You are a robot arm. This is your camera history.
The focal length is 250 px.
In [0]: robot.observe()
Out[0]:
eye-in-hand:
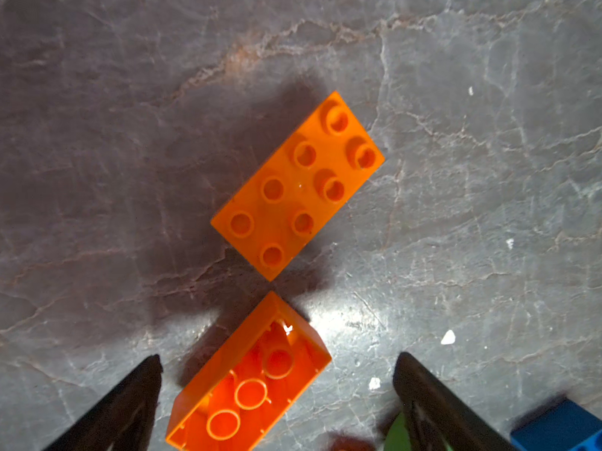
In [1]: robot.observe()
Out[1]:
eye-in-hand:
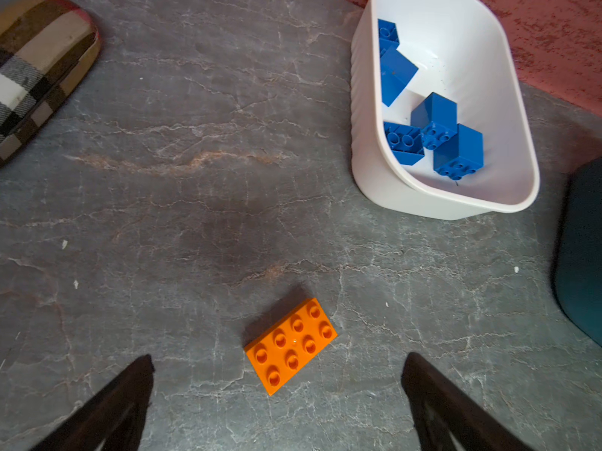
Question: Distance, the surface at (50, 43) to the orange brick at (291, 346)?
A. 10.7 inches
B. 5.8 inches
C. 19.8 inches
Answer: A

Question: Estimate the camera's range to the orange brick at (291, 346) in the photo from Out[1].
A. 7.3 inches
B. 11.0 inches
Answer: A

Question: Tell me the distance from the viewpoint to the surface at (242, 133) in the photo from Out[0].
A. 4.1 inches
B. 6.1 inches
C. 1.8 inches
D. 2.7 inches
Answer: A

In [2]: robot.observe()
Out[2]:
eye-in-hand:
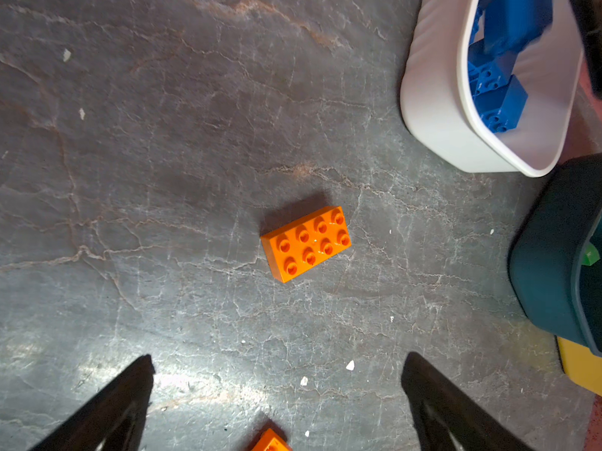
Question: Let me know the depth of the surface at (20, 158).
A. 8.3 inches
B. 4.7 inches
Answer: B

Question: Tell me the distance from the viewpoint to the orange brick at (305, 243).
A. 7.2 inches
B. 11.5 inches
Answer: A

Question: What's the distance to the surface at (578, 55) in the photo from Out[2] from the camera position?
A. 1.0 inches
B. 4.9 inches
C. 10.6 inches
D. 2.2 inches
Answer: C

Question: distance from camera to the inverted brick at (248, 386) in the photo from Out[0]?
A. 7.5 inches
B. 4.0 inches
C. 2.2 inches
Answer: B

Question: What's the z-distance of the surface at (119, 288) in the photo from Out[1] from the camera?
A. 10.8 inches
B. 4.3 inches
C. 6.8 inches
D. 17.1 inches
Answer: C

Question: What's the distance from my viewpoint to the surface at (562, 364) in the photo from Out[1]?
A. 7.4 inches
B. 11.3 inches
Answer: B

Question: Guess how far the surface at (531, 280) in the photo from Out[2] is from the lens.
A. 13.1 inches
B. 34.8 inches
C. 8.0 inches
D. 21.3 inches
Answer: A

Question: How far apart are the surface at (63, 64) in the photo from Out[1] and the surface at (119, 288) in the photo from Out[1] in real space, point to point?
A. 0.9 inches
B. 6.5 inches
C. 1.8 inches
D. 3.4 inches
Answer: B

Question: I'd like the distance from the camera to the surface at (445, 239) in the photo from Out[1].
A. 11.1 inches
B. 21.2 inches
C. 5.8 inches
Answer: A

